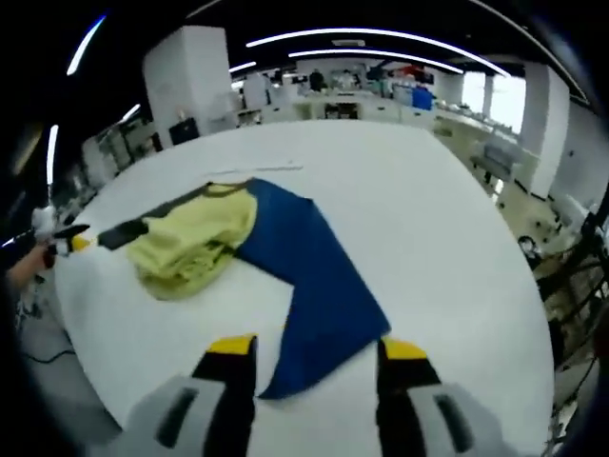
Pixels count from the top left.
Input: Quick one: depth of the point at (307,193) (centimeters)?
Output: Depth: 35.0 centimeters.
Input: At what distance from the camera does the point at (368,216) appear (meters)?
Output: Roughly 0.290 meters from the viewpoint.
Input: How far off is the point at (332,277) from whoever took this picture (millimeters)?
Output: I'd say 215 millimeters.
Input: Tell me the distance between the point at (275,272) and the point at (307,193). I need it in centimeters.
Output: ~17.9 centimeters
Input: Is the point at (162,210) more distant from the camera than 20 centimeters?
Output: yes
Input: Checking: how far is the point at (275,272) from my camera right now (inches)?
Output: Estimated at 8.8 inches.
